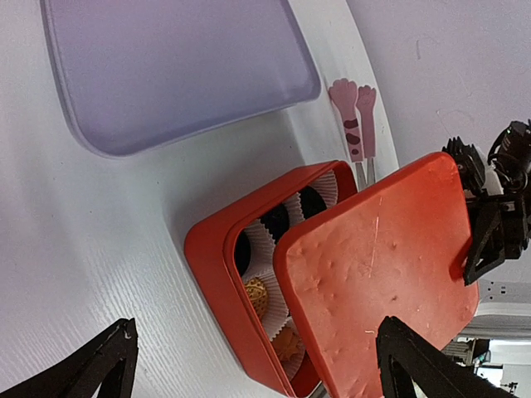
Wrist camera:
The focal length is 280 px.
For the TCP to reach the pink paw-shaped stick at (343, 90), what translation is needed in the TCP frame? Reply in plain English.
About 0.123 meters right, 0.062 meters up and 0.341 meters forward.
For the TCP to reach the lilac tray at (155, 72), what translation is needed in the TCP frame? Reply in plain English.
About 0.083 meters left, 0.089 meters up and 0.166 meters forward.
What is the Euclidean distance from the gripper fingertips to the orange box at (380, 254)? Reply in plain English.
It's 0.125 meters.
